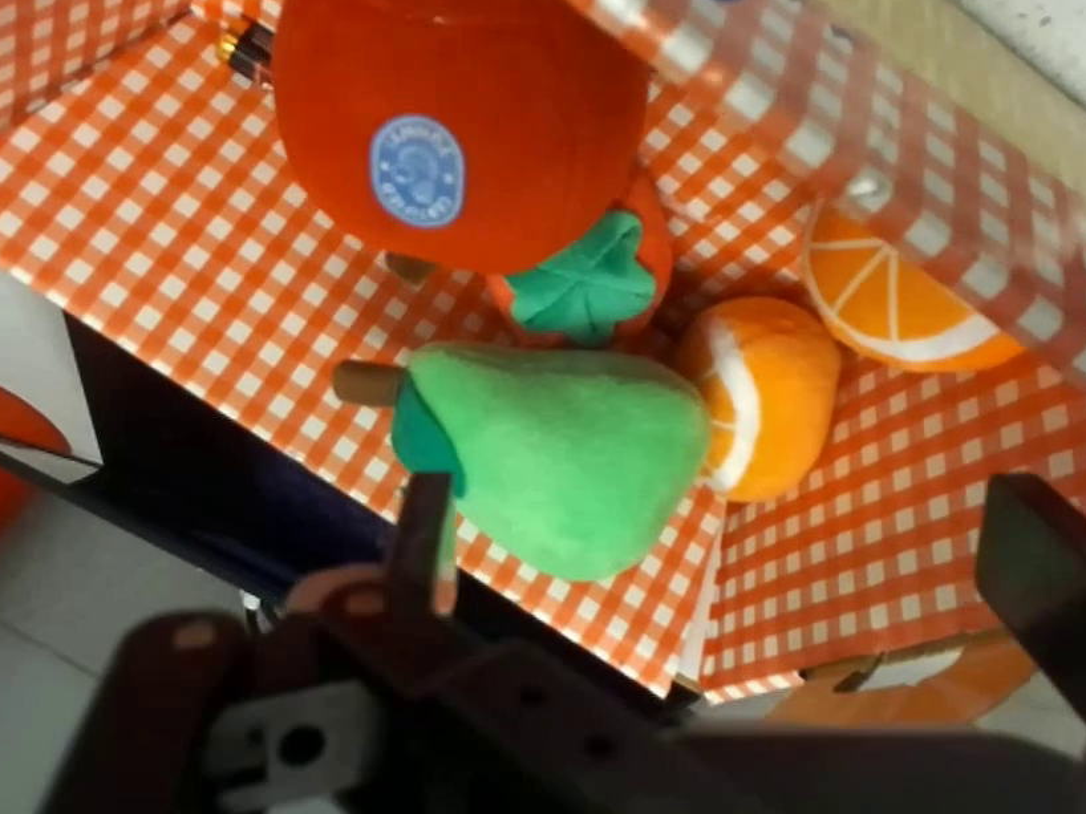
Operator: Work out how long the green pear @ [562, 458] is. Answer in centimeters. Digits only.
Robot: 8.5
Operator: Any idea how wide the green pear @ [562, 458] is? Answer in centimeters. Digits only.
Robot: 6.0
